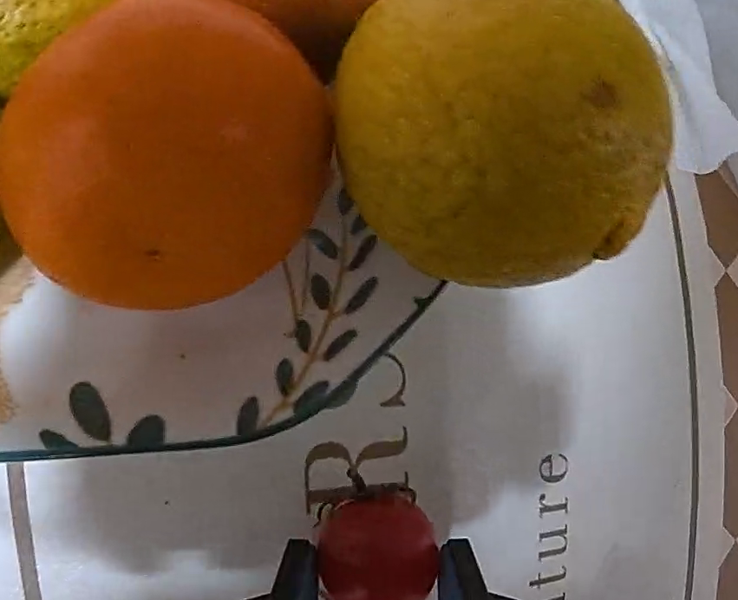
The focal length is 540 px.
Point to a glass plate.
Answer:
(162,425)

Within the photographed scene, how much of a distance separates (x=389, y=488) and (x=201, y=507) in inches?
1.94

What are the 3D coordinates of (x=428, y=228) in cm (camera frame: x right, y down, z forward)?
(0.9, -1.1, 8.1)

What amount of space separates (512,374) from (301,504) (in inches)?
2.83

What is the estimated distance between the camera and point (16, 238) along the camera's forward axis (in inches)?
3.03

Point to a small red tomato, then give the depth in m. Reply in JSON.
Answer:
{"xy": [380, 558], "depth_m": 0.106}

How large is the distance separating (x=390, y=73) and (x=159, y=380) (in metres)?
0.074

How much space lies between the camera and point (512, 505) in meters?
0.144

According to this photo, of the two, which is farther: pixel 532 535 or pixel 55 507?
pixel 532 535

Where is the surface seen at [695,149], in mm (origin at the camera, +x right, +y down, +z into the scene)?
(145, -76, 203)

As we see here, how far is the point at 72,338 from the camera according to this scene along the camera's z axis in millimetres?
107

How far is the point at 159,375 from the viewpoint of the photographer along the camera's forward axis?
0.105m

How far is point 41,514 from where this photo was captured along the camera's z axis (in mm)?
104

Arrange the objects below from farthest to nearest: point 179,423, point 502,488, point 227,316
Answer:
1. point 502,488
2. point 227,316
3. point 179,423

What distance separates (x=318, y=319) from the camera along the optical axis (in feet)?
0.387

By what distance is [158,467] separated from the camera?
0.382ft

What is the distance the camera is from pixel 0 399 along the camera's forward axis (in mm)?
92

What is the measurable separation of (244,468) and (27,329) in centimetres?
6.4

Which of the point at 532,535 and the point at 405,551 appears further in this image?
the point at 532,535
